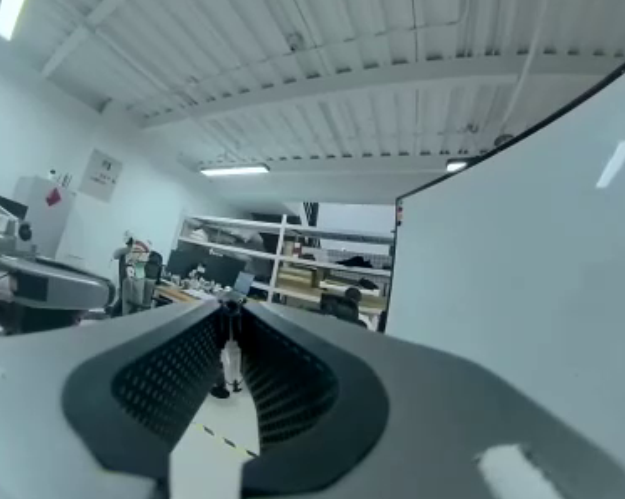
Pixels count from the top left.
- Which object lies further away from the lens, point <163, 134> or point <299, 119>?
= point <163, 134>
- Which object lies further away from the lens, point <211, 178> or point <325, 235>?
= point <211, 178>
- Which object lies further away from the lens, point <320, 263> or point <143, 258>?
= point <320, 263>
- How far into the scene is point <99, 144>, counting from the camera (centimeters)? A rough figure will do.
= 217
